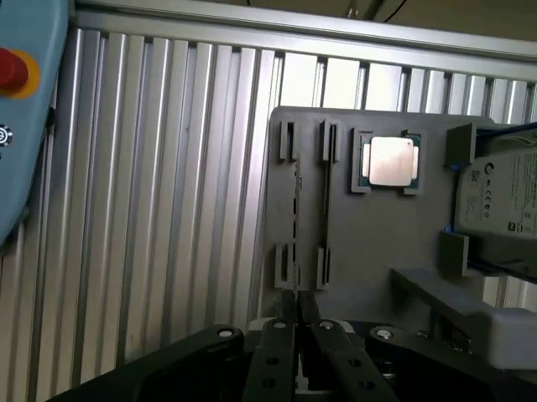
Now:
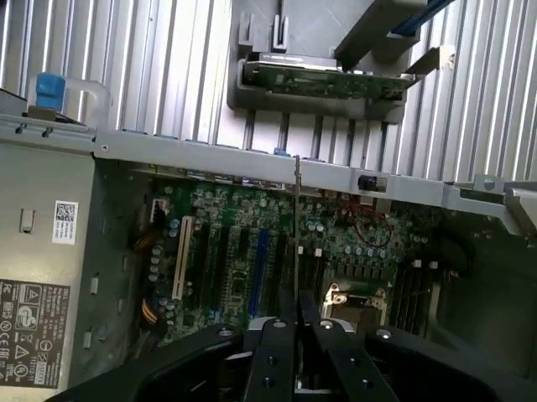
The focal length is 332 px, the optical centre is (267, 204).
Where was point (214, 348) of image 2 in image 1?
on the gripper
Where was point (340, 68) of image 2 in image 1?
hidden
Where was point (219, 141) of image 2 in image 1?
hidden
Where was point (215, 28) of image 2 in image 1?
[246, 249]
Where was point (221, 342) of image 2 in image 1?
on the gripper
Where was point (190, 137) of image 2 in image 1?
hidden
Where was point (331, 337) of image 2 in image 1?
on the gripper
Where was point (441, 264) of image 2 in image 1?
out of view
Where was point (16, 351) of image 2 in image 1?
out of view
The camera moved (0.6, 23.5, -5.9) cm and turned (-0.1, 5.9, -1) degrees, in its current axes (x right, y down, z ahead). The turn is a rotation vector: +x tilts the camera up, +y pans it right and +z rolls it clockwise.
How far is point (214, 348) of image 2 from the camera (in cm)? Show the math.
Same point in image 1: it moves with the camera, so can't triangulate
Depth ≈ 9.3 cm
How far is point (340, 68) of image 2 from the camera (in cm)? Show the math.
Same point in image 1: hidden, so can't triangulate
Depth ≈ 30.1 cm
